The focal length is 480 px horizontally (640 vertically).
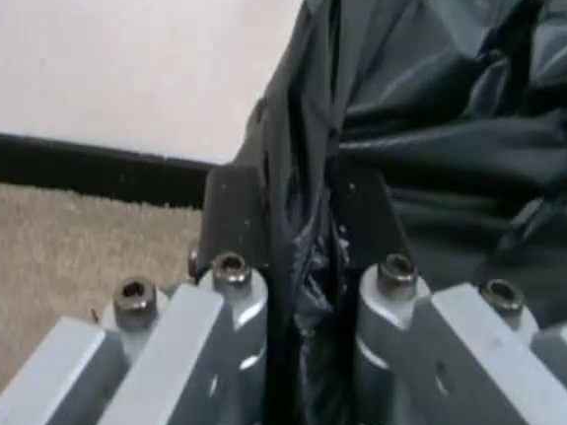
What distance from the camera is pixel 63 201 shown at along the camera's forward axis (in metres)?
0.567

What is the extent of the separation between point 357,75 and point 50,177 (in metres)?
0.517

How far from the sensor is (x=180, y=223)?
0.600 m

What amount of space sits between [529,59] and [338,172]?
10.2 cm

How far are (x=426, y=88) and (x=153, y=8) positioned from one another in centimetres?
39.4

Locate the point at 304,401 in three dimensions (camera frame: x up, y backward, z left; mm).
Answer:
(-29, -103, -4)

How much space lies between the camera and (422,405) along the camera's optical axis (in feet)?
0.299

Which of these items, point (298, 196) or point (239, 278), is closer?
point (239, 278)

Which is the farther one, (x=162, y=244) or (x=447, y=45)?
(x=162, y=244)

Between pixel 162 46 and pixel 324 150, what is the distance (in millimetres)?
432

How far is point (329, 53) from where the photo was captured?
0.453 ft

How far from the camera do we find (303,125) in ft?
0.409

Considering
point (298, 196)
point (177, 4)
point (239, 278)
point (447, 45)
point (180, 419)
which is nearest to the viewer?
point (180, 419)

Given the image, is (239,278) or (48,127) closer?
(239,278)

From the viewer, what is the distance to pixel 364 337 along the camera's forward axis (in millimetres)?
99

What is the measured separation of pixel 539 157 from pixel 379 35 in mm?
70

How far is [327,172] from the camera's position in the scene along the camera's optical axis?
4.79 inches

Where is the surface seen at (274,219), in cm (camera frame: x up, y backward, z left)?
(-0.1, -11.0, 0.2)

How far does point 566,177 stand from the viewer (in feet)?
0.603

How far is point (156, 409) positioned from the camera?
68 mm

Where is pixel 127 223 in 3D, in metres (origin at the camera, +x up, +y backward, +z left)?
(-0.010, -0.577, 0.190)

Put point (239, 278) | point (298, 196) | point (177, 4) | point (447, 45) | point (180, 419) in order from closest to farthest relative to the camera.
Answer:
1. point (180, 419)
2. point (239, 278)
3. point (298, 196)
4. point (447, 45)
5. point (177, 4)

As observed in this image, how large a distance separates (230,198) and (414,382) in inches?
2.01
